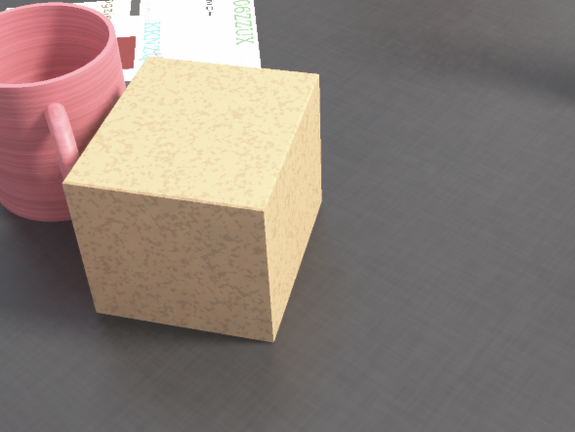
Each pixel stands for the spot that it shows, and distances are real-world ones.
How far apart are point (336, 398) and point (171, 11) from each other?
0.332 meters

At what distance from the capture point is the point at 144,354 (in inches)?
16.15

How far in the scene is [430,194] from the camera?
1.590 ft

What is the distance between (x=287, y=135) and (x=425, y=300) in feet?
0.344

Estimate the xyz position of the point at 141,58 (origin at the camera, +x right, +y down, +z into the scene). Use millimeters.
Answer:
(-93, -100, 574)

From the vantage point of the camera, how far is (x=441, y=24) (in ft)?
2.015

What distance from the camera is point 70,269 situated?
17.82 inches

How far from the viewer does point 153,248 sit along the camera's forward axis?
389mm

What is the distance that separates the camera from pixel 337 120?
53.7cm

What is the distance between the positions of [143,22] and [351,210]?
0.732ft

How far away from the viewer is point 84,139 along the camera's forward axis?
0.454m

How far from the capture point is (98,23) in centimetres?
47.6

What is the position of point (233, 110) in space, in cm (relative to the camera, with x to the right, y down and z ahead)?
(-2.4, -4.7, 40.9)

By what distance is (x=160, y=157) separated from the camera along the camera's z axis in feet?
1.263

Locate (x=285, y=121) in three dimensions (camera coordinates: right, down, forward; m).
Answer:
(-0.001, -0.042, 0.401)
